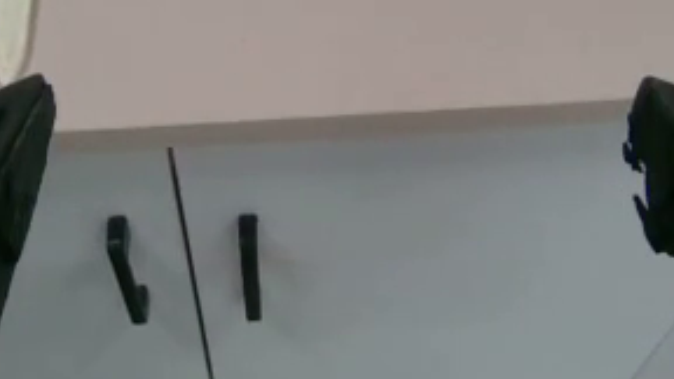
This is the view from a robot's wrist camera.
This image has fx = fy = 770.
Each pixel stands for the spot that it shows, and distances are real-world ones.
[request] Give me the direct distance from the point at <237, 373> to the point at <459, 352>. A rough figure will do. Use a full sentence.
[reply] The vector from the point at <237, 373> to the point at <459, 352> has a length of 181 millimetres.
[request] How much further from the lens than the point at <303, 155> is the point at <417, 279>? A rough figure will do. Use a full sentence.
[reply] The depth of the point at <417, 279> exceeds that of the point at <303, 155> by 116 millimetres.
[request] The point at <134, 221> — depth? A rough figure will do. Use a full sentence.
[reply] The range from the camera to the point at <134, 221> is 467 millimetres.
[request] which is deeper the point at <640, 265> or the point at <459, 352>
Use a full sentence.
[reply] From the camera's viewpoint, the farther of the point at <640, 265> and the point at <459, 352> is the point at <459, 352>.
